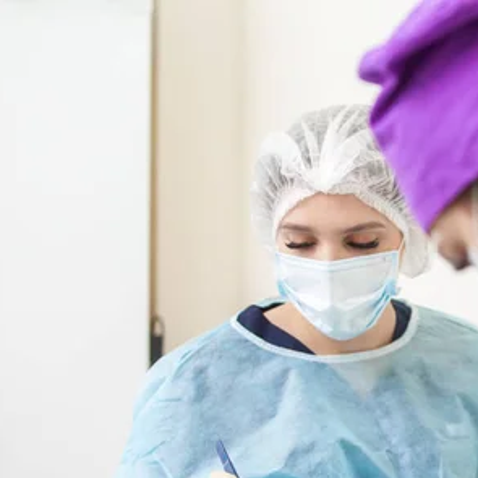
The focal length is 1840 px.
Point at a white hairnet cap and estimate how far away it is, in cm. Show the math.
Location: (331, 172)
Edges: (263, 143), (426, 239)
Size in the image = √((426 - 263)² + (239 - 143)²) = 189 px
Physical size ≈ 24.2 cm
Distance from the camera = focal length · physical size / size in the image = 1840 · 24.2 / 189 = 235.6 cm
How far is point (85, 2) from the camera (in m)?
2.98
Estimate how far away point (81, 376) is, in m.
2.95
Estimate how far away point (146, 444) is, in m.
2.27
